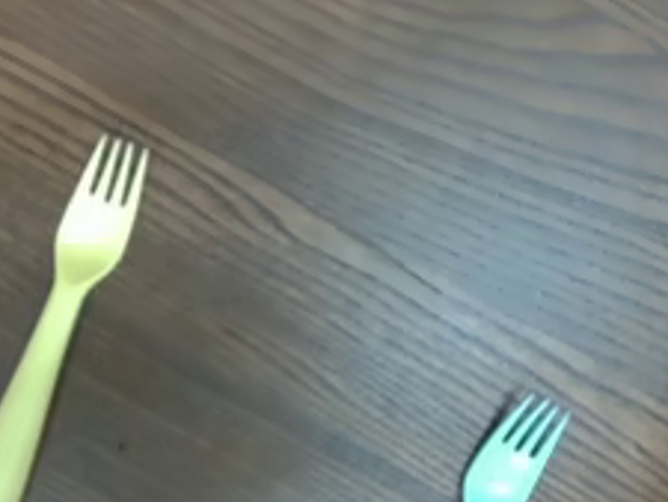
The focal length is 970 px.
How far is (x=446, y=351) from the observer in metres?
0.375

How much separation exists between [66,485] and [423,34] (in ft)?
0.724

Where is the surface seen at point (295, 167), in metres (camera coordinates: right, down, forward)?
(-0.015, -0.032, 0.372)

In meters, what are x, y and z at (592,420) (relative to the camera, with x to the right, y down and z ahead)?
(0.101, 0.067, 0.379)

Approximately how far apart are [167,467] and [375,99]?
0.533ft

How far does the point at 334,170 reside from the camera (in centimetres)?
37.3

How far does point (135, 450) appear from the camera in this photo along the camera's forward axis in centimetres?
36.6

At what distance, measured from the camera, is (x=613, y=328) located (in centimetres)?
38.0

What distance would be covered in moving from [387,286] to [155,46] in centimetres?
12.8

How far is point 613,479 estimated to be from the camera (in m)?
0.379

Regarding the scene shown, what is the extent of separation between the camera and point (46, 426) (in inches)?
14.31

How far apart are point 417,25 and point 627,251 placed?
0.120 meters

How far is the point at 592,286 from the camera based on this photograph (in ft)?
1.246

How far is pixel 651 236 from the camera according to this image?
0.382 metres

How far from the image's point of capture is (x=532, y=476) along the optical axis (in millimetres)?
371

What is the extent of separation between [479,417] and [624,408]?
0.058 m

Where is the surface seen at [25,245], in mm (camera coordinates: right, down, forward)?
(-117, -2, 364)

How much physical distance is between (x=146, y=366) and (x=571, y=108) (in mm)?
192
